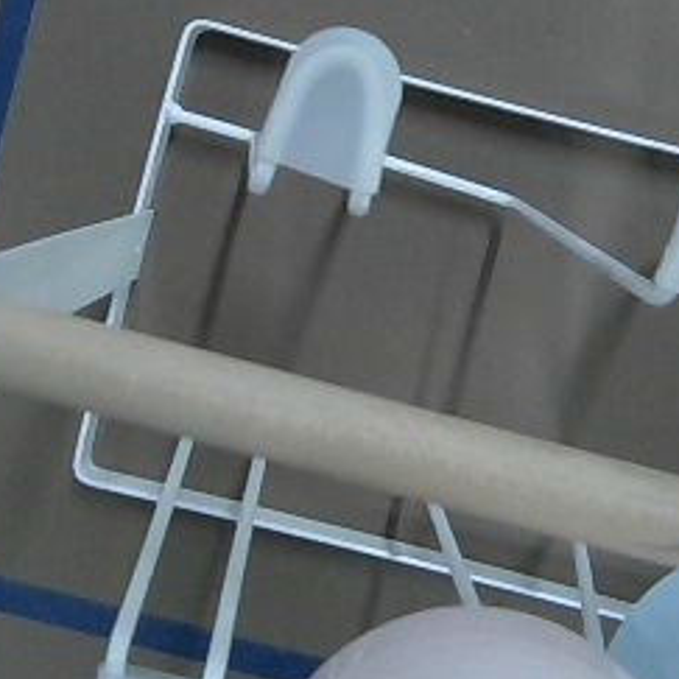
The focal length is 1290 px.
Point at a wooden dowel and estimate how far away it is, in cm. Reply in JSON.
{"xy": [224, 400], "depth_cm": 19.3}
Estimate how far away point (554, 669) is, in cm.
17.0
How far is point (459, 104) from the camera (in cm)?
36.1
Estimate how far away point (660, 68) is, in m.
0.362
